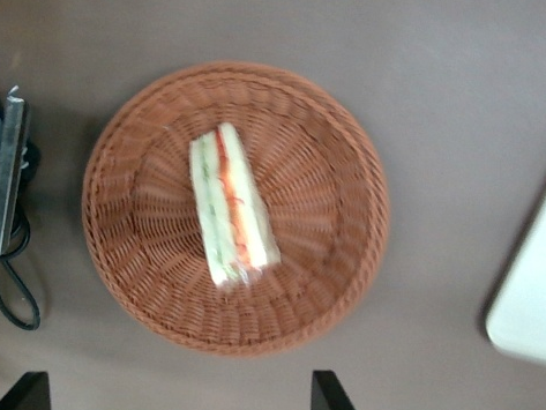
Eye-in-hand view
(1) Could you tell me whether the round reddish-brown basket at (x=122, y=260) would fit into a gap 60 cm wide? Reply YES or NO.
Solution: YES
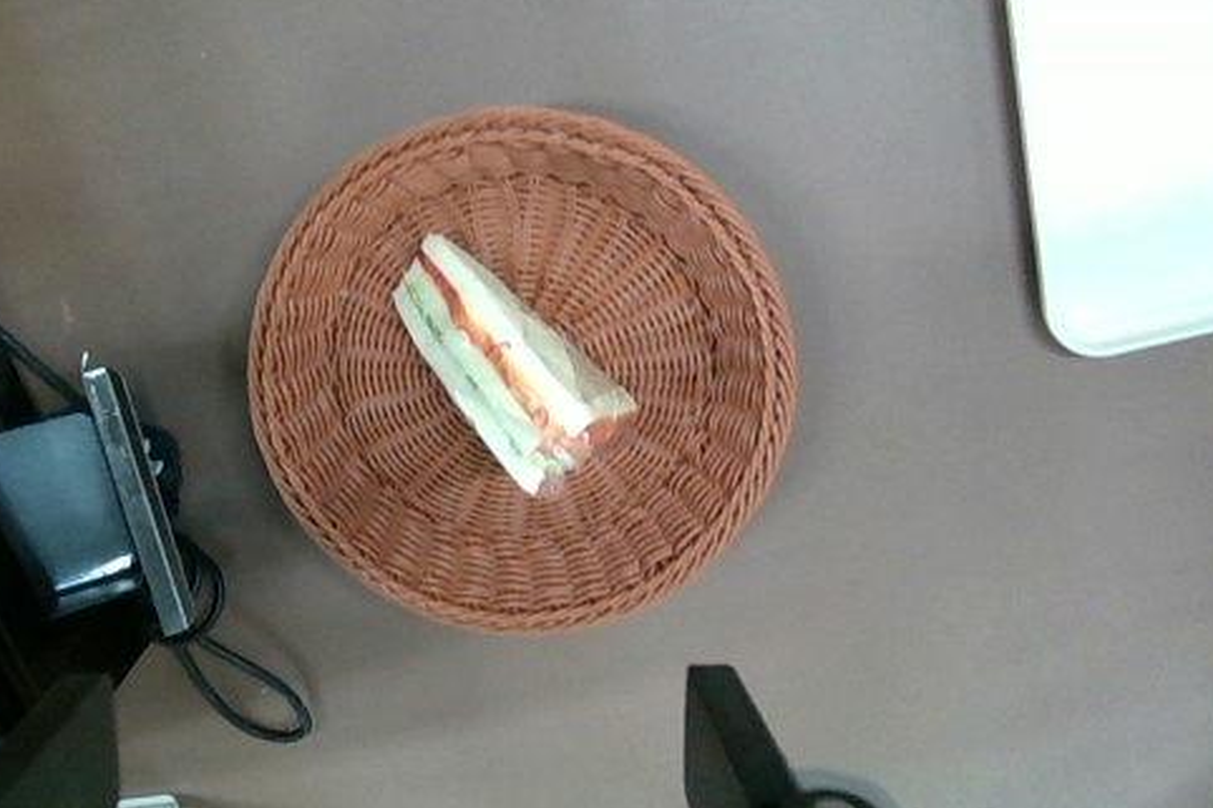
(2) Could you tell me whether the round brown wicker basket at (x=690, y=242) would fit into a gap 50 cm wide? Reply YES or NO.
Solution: YES
